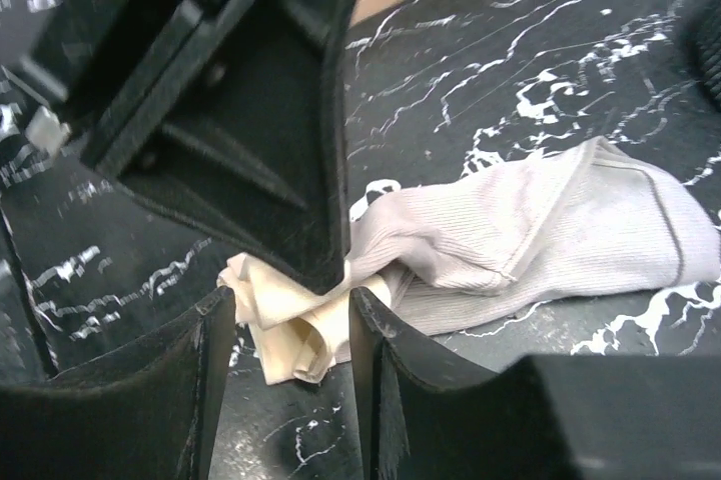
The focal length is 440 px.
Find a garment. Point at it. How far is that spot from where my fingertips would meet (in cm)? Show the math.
Where the fingertips would meet: at (289, 296), depth: about 14.9 cm
Garment: at (572, 224), depth: about 22.1 cm
Ahead = object depth - fingertip depth = 22.1 - 14.9 = 7.2 cm
Right of the fingertips: about 14.1 cm
Down from the fingertips: about -2.8 cm
Total distance = sqrt(ahead^2 + right^2 + down^2) = sqrt(7.2^2 + 14.1^2 + (-2.8)^2) = 16.1 cm
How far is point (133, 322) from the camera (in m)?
0.238
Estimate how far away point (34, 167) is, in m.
0.283
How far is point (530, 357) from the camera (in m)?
0.038
